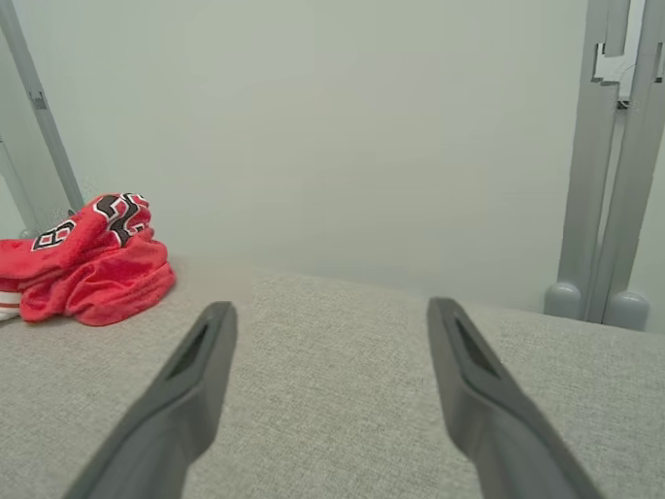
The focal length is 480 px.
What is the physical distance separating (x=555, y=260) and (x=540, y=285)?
0.130 feet

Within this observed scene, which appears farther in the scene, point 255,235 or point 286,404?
point 255,235

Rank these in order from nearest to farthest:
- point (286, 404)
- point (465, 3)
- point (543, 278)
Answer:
point (286, 404) < point (465, 3) < point (543, 278)

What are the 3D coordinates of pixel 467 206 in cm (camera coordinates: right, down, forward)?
(16.7, -5.3, 60.6)

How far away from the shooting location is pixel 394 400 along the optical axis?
24.8cm

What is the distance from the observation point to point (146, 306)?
37.0cm

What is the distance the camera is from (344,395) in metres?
0.254

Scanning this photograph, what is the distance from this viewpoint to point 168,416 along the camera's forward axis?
0.076 meters

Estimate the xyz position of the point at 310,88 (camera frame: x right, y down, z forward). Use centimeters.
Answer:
(-3.0, -21.3, 65.2)

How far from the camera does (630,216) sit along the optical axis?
51.9 centimetres

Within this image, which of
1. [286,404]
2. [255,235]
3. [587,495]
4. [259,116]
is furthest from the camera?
[255,235]

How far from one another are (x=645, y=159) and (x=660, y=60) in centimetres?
9.3

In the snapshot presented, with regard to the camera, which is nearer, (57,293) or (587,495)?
(587,495)

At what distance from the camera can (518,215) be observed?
57.7 cm

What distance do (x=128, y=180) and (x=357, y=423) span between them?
2.781 ft

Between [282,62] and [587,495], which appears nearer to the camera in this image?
[587,495]

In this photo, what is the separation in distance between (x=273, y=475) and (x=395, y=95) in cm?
49.2

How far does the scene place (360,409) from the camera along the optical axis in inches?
9.55

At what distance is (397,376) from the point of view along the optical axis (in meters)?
0.267

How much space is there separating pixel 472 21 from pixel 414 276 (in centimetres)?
32.5

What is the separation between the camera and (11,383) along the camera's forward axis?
0.981 ft

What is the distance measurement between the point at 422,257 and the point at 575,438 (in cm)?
45.9

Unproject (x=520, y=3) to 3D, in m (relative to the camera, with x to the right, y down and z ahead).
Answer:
(0.187, -0.244, 0.492)
